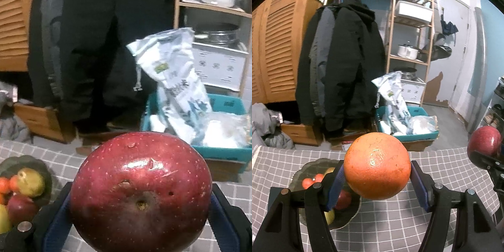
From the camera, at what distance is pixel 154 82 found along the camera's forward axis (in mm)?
695

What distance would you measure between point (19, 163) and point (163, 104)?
1.476 feet

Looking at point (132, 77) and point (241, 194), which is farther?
point (132, 77)

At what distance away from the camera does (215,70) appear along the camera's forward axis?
693 mm

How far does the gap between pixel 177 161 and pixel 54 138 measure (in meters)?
1.053

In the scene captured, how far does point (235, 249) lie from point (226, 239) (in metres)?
0.010

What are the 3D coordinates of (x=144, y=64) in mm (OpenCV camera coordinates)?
(50, -168, 538)

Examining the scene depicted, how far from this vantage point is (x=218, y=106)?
27.99 inches

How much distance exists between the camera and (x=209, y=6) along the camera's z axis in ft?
1.945

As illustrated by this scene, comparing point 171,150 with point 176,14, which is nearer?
point 171,150

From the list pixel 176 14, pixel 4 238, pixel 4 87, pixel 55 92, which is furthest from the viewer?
pixel 4 87

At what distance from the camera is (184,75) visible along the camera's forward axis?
0.633 m

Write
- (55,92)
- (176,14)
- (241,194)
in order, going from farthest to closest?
(55,92)
(176,14)
(241,194)

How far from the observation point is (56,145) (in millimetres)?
1072

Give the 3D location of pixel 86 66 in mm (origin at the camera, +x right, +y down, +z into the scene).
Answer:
(-124, -186, 612)

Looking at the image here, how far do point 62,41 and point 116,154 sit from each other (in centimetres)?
58.0

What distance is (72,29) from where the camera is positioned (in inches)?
21.34

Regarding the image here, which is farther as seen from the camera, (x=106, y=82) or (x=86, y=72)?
(x=106, y=82)

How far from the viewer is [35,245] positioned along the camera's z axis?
6.5 cm

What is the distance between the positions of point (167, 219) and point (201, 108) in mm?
607

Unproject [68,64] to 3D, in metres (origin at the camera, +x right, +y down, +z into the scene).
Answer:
(-0.177, -0.186, 0.587)

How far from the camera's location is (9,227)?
0.331 meters

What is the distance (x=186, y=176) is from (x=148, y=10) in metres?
0.641
